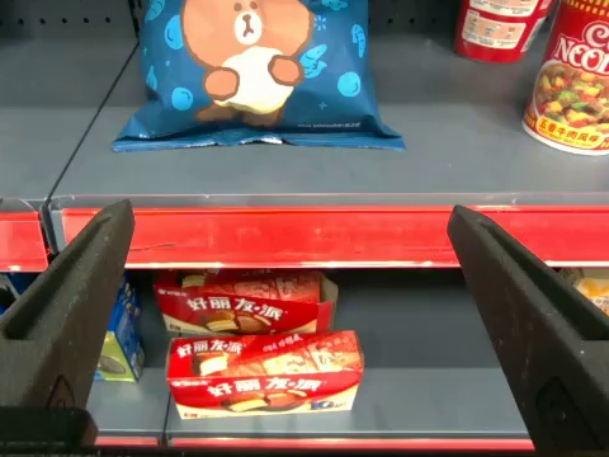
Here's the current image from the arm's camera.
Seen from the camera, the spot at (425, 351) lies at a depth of 25.4 inches.
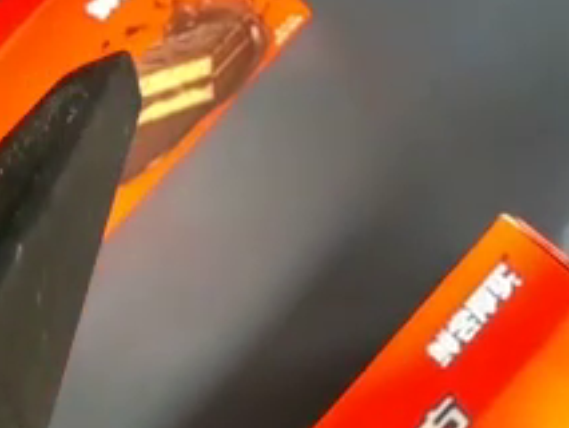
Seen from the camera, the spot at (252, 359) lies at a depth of 12.1 inches.
